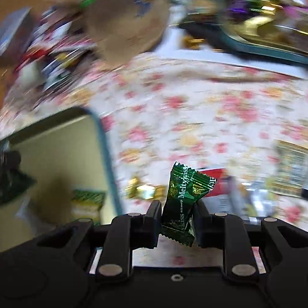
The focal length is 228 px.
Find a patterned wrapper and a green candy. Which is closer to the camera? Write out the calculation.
Patterned wrapper: pixel (291, 167), depth: about 26.7 cm
Green candy: pixel (183, 197), depth: about 13.9 cm
Comparison: 13.9 < 26.7
Closer: green candy
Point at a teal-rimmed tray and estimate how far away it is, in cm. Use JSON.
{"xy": [294, 55], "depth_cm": 28.1}
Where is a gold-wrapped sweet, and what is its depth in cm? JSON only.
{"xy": [140, 190], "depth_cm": 30.1}
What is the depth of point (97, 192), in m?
0.302
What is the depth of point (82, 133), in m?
0.335
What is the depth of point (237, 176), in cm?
29.4
